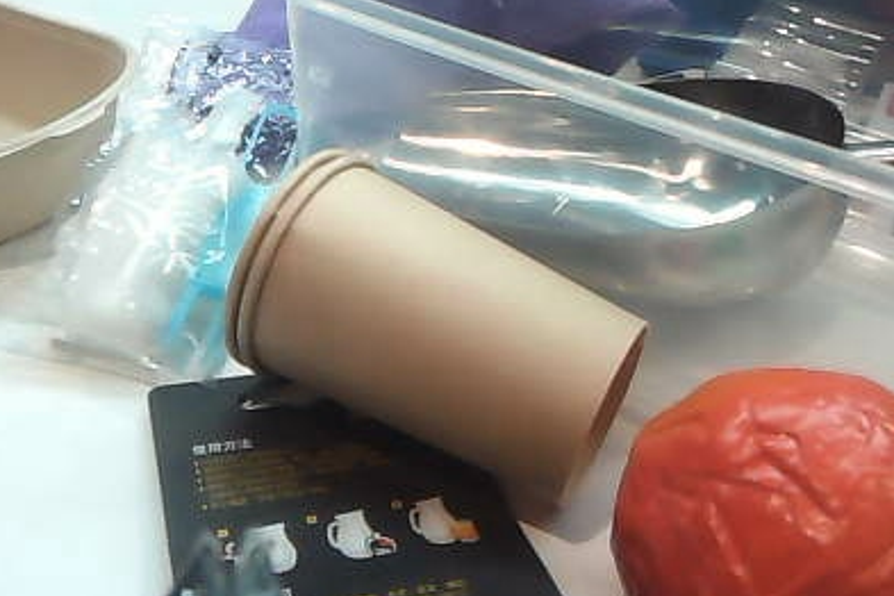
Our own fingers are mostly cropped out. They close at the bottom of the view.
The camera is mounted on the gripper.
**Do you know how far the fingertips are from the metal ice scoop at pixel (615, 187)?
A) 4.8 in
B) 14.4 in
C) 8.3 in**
C) 8.3 in

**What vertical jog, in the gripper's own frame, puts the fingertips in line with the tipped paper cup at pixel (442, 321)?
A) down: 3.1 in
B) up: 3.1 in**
A) down: 3.1 in

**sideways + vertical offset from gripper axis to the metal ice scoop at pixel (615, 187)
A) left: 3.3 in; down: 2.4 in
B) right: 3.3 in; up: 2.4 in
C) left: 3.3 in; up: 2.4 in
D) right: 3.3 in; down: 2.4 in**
D) right: 3.3 in; down: 2.4 in

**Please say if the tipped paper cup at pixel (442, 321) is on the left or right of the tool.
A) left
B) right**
B) right

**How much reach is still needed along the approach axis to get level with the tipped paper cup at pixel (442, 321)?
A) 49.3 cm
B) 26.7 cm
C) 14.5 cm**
C) 14.5 cm

